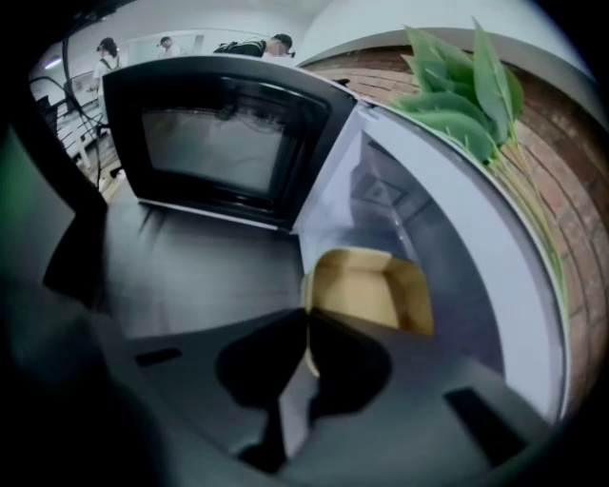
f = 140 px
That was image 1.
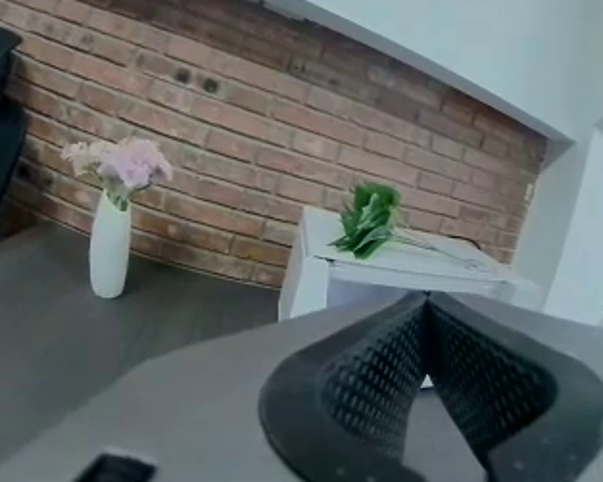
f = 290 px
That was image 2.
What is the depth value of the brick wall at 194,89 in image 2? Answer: roughly 653 millimeters
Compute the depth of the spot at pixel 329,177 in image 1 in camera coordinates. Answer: roughly 182 millimeters
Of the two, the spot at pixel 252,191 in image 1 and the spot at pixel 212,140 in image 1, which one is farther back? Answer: the spot at pixel 252,191 in image 1
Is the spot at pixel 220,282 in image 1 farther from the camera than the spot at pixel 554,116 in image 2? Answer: no
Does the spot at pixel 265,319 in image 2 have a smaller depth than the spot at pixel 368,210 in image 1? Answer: no
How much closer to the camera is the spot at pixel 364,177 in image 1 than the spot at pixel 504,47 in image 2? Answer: 276 millimeters
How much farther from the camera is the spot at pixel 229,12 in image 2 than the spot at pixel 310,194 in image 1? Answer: 375 millimeters
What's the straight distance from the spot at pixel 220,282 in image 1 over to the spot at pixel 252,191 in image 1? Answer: roughly 151 millimeters
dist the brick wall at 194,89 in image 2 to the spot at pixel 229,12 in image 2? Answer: roughly 199 millimeters
